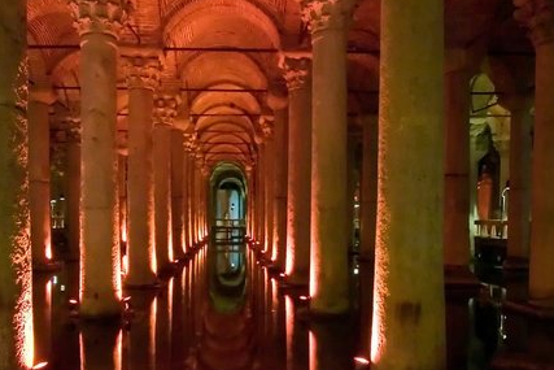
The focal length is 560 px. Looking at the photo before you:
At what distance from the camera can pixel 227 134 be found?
36.0 metres

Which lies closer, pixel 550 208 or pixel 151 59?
pixel 550 208

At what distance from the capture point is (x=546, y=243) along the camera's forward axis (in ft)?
31.3

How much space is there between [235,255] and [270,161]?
549 centimetres

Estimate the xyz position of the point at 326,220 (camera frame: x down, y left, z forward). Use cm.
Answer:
(55, -75, 880)

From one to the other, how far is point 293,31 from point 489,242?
36.8ft

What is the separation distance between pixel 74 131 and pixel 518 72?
49.8ft

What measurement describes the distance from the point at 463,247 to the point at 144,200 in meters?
7.40

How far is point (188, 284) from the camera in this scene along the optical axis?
13420mm

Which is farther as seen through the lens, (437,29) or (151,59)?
(151,59)

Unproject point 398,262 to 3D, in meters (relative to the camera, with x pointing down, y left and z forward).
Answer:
(0.69, -1.06, 5.00)

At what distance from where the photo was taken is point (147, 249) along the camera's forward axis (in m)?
12.1

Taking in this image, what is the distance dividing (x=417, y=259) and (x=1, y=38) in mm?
3937

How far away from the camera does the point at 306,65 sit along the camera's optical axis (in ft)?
41.8

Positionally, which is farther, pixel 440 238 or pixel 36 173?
pixel 36 173

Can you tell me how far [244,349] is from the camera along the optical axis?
23.5 ft

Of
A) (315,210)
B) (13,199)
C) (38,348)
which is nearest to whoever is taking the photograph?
(13,199)

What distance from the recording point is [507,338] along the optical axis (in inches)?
322

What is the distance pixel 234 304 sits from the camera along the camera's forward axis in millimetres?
10747

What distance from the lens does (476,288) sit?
12.7m

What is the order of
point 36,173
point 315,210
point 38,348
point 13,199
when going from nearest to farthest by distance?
point 13,199, point 38,348, point 315,210, point 36,173

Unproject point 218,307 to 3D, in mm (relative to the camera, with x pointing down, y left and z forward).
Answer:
(2302, 1111, 10415)

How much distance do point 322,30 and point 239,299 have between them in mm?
5562
